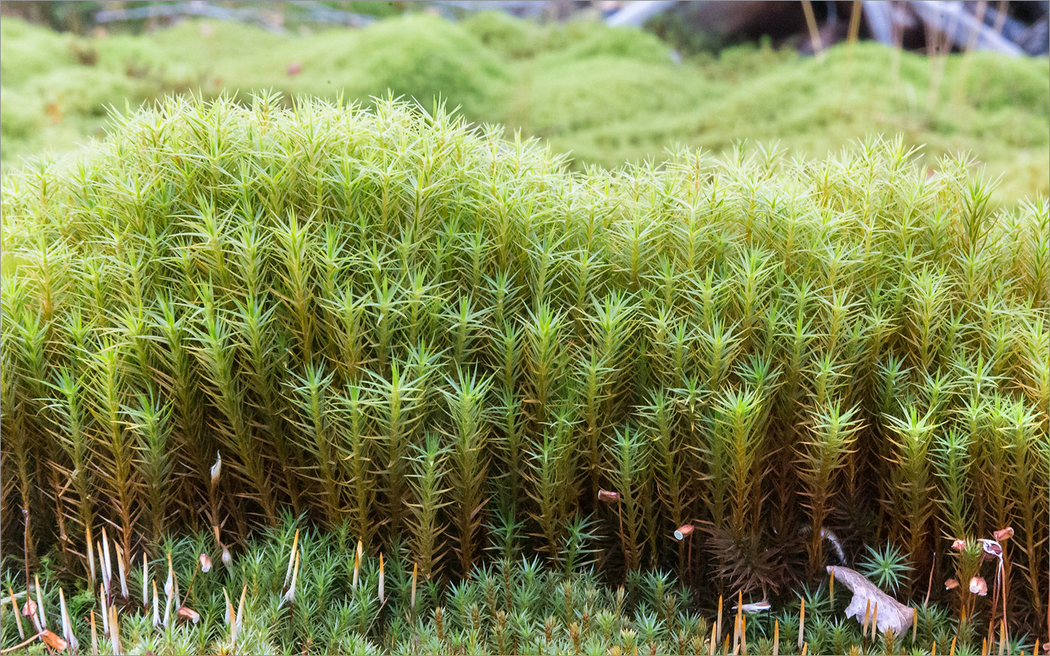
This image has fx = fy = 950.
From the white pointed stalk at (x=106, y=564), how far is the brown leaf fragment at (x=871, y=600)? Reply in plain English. It comes to 0.169 metres.
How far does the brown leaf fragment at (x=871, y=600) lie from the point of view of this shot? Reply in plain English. Around 0.209 metres.
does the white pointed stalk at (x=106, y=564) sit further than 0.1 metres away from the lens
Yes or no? Yes
